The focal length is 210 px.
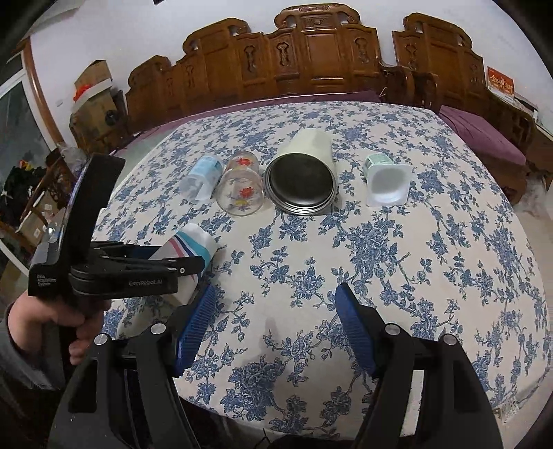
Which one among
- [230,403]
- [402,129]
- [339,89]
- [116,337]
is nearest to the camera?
[230,403]

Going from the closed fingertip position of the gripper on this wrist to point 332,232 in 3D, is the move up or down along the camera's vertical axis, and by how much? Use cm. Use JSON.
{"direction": "up", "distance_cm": 3.6}

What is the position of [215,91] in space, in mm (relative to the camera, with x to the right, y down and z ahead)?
(-420, -999, 1226)

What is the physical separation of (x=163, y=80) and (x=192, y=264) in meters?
1.810

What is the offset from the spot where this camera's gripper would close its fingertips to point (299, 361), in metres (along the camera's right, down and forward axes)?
(0.021, 0.081, 0.039)

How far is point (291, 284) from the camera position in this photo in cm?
22.2

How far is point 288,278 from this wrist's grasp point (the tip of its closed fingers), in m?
0.100

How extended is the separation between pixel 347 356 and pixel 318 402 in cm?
5.0

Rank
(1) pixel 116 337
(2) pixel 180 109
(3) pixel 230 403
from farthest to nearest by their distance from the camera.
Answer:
(2) pixel 180 109, (1) pixel 116 337, (3) pixel 230 403

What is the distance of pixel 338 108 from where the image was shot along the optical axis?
0.549m

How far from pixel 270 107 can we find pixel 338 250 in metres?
0.621

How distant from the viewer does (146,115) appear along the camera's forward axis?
1.437 m

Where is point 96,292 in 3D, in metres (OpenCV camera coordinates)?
(-0.116, 0.039, 0.098)

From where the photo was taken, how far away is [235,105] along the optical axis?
1225mm

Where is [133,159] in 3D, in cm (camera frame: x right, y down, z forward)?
(-55.6, -28.7, 66.7)

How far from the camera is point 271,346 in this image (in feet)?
0.598

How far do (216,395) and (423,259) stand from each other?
0.265 m

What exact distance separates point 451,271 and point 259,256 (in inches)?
9.32

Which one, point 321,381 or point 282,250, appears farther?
point 282,250

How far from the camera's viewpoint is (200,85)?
1.210 m

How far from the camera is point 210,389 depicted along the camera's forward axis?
0.520 ft

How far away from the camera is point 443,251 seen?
20.1cm

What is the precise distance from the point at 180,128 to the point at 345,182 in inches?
28.79

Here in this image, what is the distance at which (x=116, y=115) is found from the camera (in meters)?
1.292

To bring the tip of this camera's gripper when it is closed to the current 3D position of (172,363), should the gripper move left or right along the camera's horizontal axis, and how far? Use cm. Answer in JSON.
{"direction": "left", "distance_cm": 3.6}

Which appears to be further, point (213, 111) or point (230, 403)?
point (213, 111)

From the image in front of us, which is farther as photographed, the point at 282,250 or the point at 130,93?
the point at 130,93
